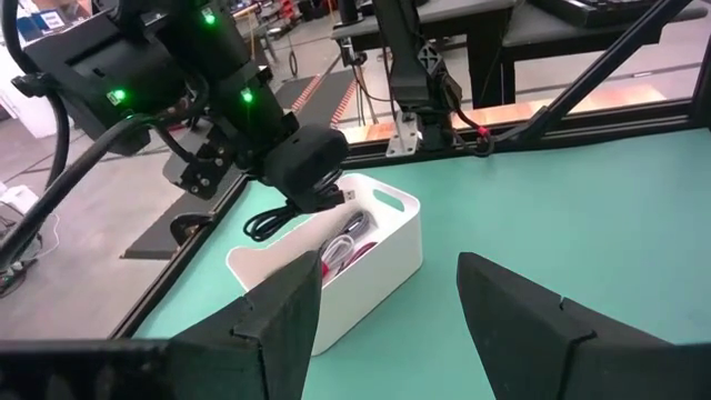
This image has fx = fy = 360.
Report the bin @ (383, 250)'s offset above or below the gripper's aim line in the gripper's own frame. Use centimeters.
Down by 11.3 cm.
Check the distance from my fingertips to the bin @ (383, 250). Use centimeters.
25.6 cm.
